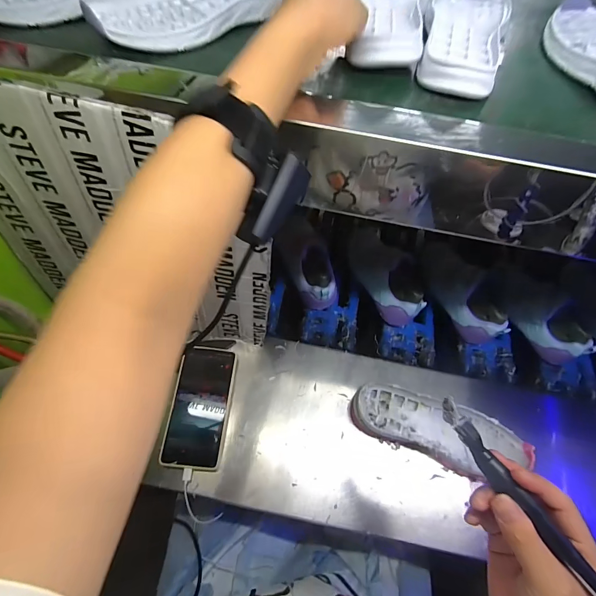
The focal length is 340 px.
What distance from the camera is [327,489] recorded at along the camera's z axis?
0.45 m

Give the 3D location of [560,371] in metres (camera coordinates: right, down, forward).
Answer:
(0.458, 0.131, 0.595)

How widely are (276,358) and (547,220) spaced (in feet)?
2.19

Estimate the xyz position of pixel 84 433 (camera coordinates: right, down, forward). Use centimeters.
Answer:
(-9.1, 5.8, 14.3)

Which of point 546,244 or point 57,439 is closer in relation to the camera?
point 57,439

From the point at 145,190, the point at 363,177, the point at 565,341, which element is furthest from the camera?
the point at 363,177

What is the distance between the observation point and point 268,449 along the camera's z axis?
46.7cm

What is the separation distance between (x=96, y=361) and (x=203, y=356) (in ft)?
1.19

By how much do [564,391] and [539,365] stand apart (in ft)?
0.19

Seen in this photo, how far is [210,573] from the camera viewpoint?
47.1 centimetres

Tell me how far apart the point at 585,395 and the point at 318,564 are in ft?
1.72

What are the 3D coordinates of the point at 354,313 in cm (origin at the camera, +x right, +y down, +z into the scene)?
(10.4, 3.2, 63.1)

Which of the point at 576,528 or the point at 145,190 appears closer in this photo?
the point at 145,190

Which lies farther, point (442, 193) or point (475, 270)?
point (442, 193)

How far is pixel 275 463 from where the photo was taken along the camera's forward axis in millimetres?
457

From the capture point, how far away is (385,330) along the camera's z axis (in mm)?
621

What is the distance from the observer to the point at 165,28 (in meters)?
0.35

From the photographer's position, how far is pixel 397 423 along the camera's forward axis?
0.48m

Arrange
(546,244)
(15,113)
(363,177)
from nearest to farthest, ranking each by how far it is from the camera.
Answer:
(15,113) → (363,177) → (546,244)

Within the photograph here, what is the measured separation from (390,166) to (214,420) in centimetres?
63.5

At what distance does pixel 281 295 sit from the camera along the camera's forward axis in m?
0.66

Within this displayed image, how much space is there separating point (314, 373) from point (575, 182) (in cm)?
66.2

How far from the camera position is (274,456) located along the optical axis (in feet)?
1.52
